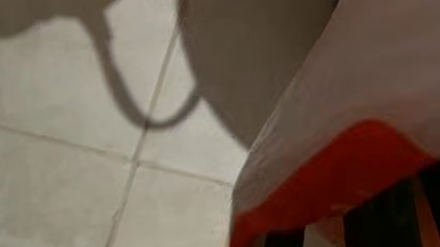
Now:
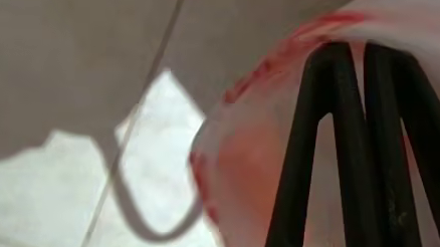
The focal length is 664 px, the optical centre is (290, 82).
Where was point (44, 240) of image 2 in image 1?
[101, 140]
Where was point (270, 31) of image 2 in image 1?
out of view
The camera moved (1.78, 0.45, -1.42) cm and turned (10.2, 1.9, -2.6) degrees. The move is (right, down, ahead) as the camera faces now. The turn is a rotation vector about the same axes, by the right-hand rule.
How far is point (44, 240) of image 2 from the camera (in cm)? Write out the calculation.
In image 1: (101, 140)
Lens distortion: small
Corrected for the turn = (101, 140) rotated by (-10.2, -1.9, 2.6) degrees = (65, 254)
Shift in x = 65 − 44 = 21 px
Pixels from centre = 65 − 290 = -225 px
Depth = (focal length × move right − pixels from centre × move ahead) / shift = (664 × 1.78 − (-225) × (-1.42)) / 21 = (1181.92 − 319.5) / 21 = 862.42 / 21 = 41.1 cm
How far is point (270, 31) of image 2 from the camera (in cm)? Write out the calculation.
In image 1: out of view, so can't triangulate
Depth by eye ≈ 39.8 cm
